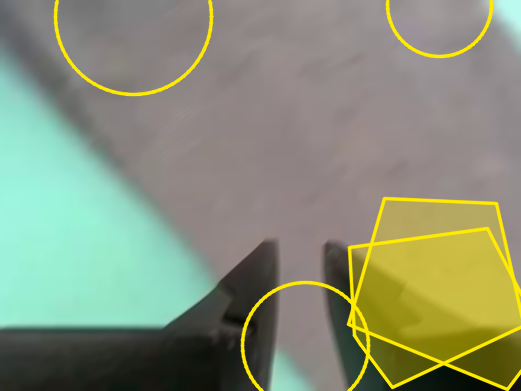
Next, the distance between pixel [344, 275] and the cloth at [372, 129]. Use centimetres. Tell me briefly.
approx 16.9 cm
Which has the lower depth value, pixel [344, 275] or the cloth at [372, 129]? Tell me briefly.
Pixel [344, 275] is closest.
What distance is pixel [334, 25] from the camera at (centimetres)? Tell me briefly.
Estimated at 23.4 cm.
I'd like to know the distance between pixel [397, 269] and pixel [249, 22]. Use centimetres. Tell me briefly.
Close to 17.9 cm.
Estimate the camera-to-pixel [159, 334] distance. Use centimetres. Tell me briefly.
That's 3.5 cm.
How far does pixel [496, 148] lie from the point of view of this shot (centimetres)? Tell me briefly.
The camera is 26.1 cm from pixel [496, 148].
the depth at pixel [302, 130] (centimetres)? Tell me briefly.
That's 21.5 cm.
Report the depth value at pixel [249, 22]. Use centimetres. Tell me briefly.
Looks like 21.3 cm.
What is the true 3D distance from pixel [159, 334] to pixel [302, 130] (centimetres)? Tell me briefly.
About 19.1 cm, straight-line.
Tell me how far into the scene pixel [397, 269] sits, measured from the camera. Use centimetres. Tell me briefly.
Looks like 22.2 cm.
